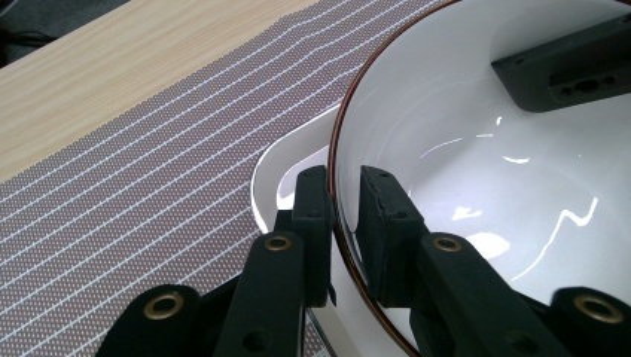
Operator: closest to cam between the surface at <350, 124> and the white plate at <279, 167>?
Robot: The surface at <350, 124>
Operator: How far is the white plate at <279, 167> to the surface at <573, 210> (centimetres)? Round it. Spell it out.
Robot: Thirteen centimetres
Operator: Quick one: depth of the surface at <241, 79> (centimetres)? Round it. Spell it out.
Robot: Twenty centimetres
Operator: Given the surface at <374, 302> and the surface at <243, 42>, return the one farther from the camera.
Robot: The surface at <243, 42>
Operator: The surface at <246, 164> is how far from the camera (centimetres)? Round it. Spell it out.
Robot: Seventeen centimetres
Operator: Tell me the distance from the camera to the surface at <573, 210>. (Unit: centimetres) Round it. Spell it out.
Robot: Thirteen centimetres
